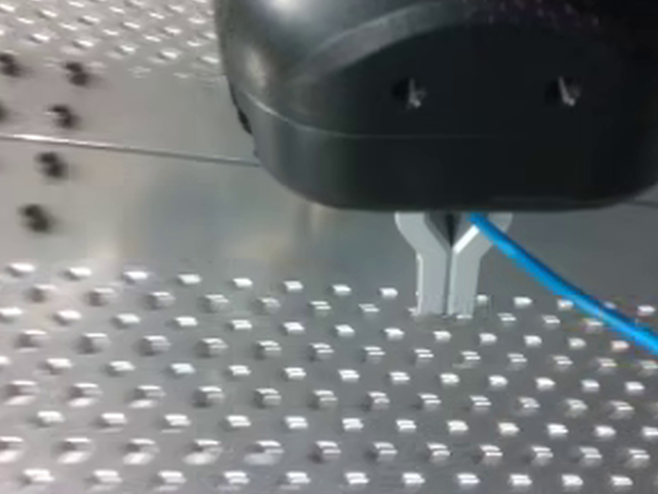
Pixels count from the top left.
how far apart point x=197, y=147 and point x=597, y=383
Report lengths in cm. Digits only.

20.4

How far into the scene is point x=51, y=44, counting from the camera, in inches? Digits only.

14.0

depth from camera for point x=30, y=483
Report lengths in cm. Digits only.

22.4

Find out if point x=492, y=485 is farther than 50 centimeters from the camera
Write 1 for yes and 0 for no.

0

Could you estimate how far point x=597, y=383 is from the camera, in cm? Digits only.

27.5

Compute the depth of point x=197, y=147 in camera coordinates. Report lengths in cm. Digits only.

32.6

